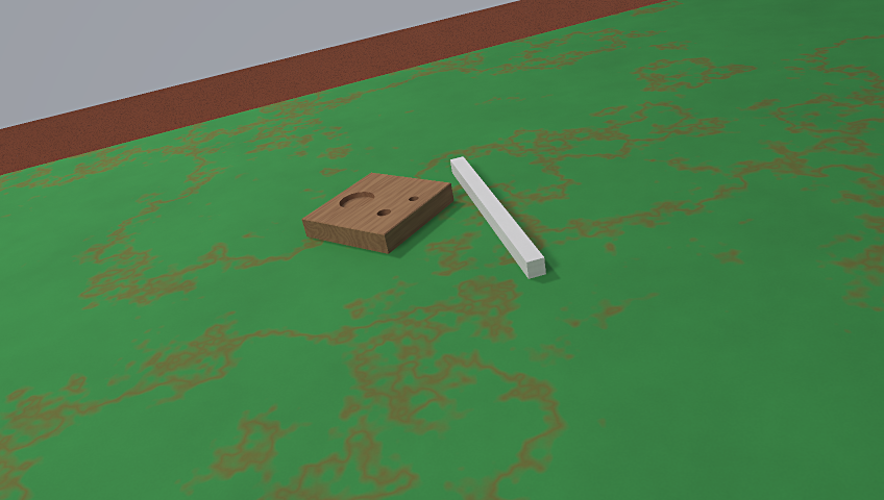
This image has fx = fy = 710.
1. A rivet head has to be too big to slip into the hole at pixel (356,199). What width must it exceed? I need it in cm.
2.1 cm.
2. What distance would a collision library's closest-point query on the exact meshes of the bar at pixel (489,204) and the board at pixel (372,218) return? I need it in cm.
1.0 cm.
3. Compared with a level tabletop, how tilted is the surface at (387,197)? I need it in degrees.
0 degrees.
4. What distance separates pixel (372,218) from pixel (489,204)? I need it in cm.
6.4 cm.
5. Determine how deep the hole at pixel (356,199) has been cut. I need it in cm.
0.3 cm.
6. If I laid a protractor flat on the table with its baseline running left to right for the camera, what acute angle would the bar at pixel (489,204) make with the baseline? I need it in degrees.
76 degrees.
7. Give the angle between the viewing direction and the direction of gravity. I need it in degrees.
61 degrees.
